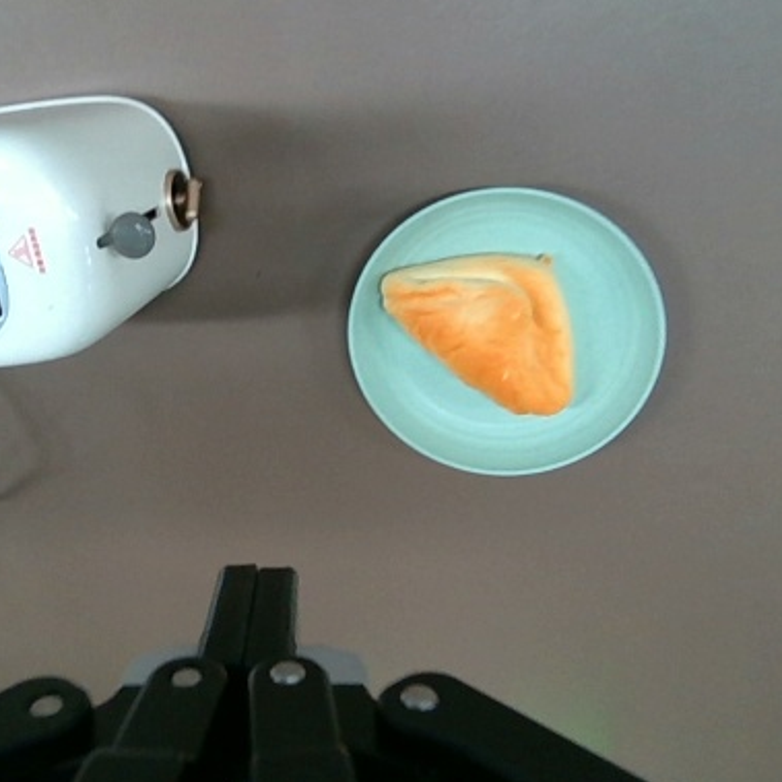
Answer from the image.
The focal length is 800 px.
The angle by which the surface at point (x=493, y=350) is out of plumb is 82 degrees.
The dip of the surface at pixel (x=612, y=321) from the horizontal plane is 6 degrees.
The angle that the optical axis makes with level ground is 64 degrees.
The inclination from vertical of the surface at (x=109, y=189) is 2 degrees.
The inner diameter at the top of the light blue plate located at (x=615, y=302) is 189 millimetres.
